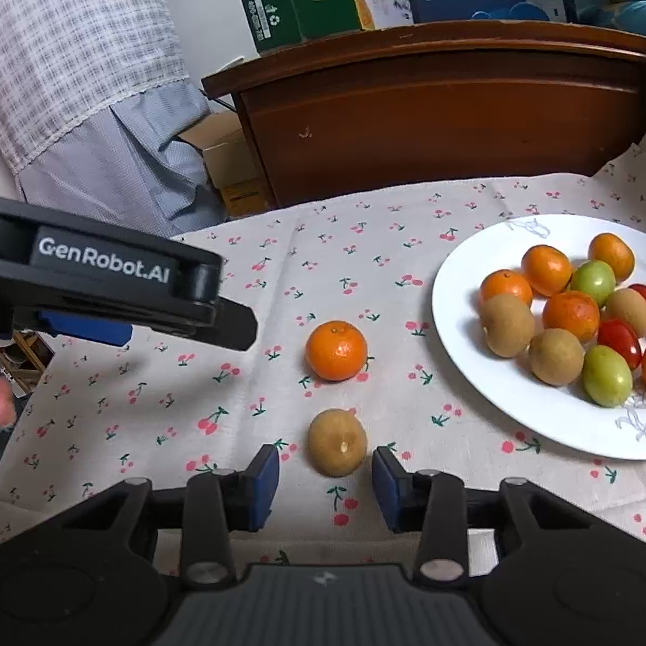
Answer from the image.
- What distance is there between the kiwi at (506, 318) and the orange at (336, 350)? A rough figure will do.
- About 8 cm, straight-line.
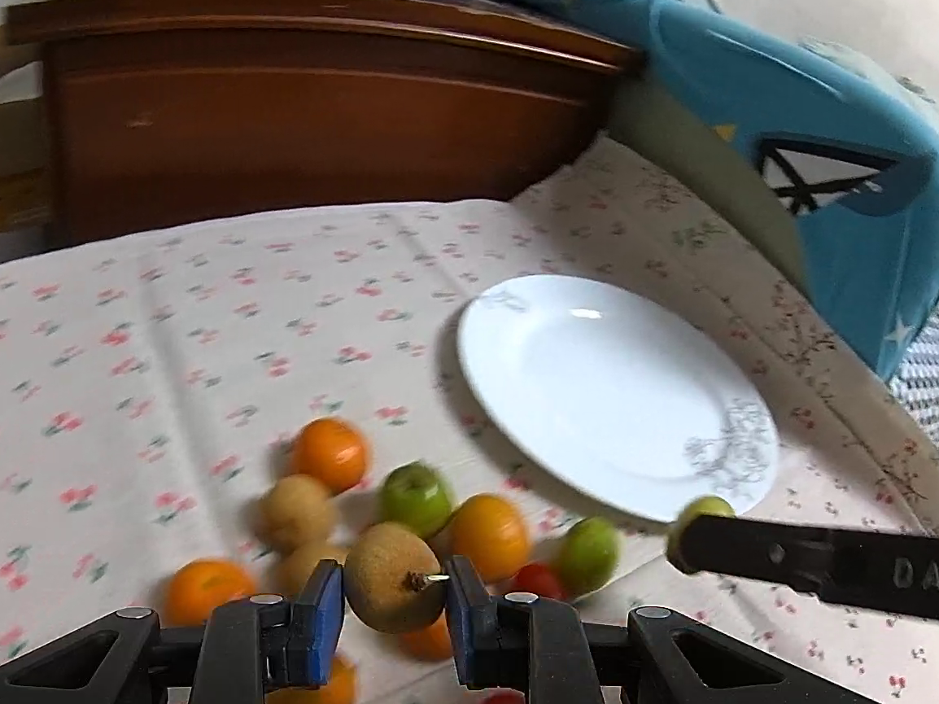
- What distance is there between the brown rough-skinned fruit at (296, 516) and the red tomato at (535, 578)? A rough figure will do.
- About 10 cm, straight-line.
